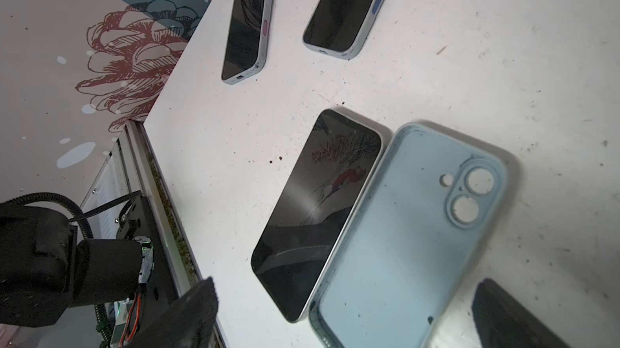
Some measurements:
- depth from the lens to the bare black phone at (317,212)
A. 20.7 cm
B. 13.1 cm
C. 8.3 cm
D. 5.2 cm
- A
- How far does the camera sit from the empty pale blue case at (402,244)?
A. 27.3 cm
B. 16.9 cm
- B
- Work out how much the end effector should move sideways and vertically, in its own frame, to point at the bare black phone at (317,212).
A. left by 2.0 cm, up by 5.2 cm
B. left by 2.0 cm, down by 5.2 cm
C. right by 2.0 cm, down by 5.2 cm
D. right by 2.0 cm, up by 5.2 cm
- B
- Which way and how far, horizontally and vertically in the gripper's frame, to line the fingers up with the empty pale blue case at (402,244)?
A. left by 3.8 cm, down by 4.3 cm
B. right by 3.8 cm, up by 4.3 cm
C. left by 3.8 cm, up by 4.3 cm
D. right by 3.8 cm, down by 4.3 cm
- D
